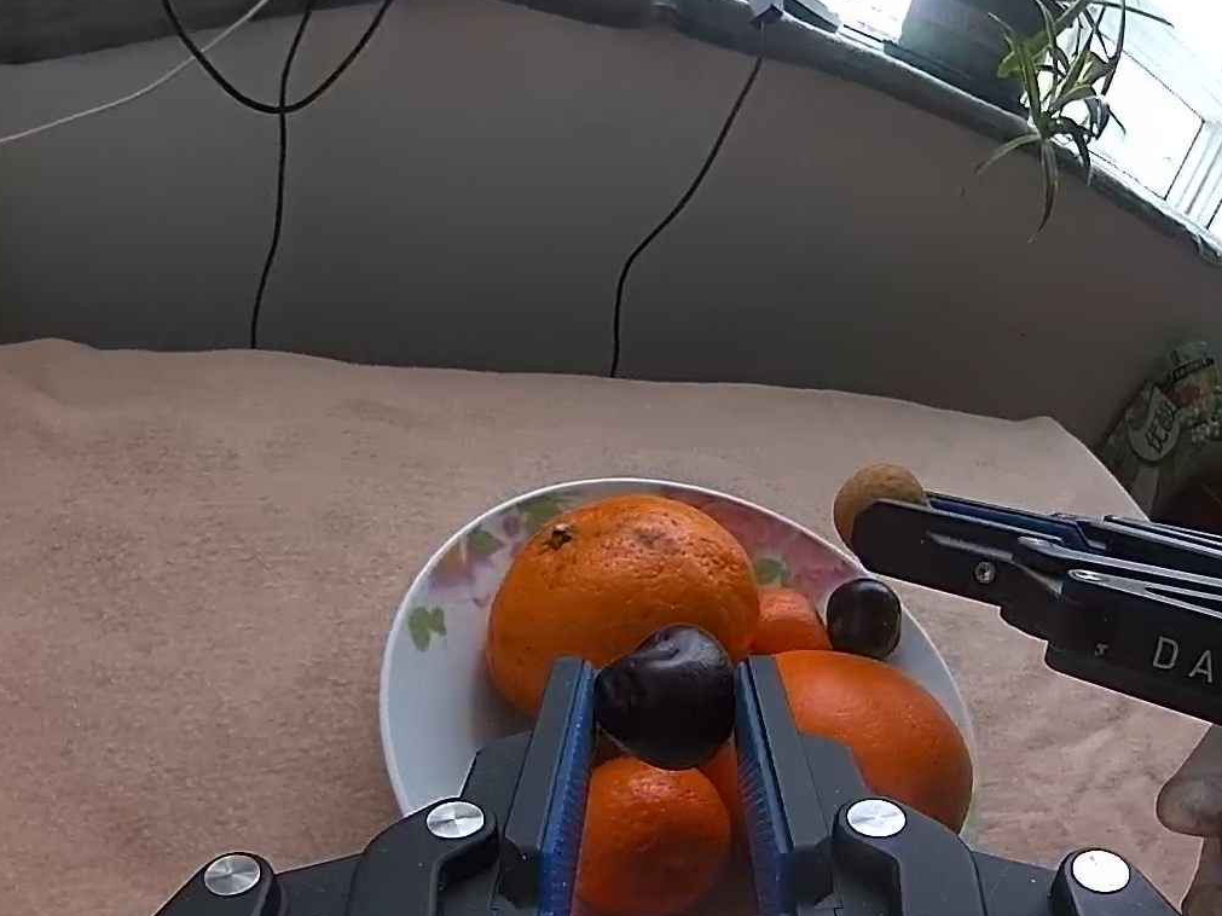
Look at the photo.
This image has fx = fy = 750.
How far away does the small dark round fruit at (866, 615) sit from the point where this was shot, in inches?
9.2 in

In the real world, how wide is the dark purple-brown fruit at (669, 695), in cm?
2.4 cm

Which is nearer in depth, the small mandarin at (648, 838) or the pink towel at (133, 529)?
The small mandarin

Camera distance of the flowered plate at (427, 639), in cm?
19.3 cm

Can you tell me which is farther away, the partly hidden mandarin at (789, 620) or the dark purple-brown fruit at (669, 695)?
The partly hidden mandarin

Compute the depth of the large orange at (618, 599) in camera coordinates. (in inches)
6.8 in

